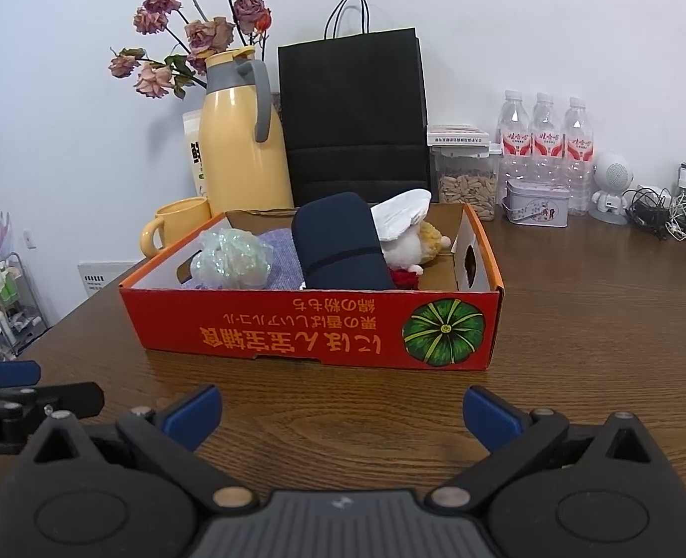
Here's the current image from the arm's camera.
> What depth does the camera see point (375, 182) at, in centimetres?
Its depth is about 62.6 centimetres.
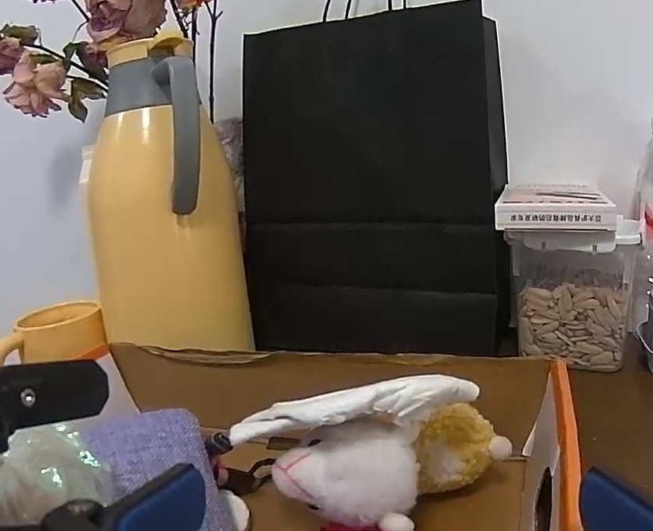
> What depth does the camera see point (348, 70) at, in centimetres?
Its depth is about 52.4 centimetres.
